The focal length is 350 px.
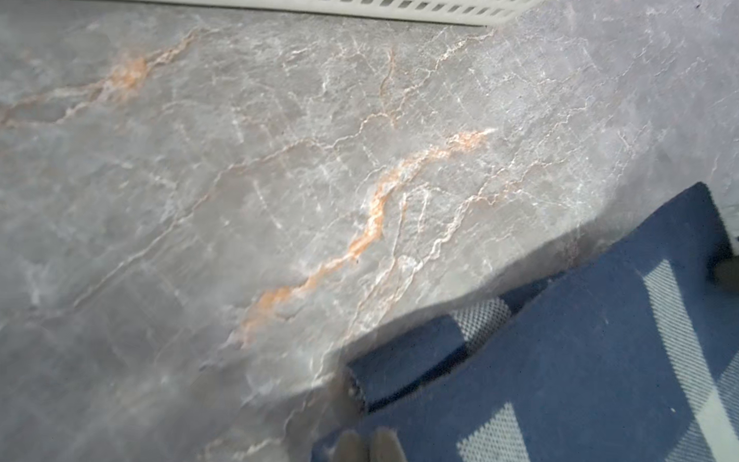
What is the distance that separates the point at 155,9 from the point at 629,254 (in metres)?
0.259

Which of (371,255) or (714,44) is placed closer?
(371,255)

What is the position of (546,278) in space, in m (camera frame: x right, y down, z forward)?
(0.100, 0.026, 0.201)

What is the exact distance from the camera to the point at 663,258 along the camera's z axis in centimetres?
21.2

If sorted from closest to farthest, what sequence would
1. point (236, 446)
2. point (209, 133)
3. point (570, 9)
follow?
point (236, 446), point (209, 133), point (570, 9)

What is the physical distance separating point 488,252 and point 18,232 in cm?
19.5

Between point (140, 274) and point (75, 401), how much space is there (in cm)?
4.1

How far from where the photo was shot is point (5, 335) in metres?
0.102

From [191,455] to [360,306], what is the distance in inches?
3.15

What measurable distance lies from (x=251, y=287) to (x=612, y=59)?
1.064 feet

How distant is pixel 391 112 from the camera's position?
18.5 cm

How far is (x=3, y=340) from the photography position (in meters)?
0.102

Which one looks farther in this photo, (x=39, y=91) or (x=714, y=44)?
(x=714, y=44)

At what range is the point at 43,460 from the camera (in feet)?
0.323

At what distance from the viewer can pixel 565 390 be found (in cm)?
15.9

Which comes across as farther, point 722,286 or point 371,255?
point 722,286

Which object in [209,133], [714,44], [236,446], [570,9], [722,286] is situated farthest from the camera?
[714,44]

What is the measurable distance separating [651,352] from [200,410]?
0.738 ft

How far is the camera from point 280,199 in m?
0.149

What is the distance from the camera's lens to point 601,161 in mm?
254

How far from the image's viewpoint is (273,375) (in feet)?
0.430

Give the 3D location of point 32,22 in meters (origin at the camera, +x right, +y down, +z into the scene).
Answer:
(-0.122, -0.070, 0.126)

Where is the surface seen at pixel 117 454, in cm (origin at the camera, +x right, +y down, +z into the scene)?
(-8.1, 6.7, 10.6)
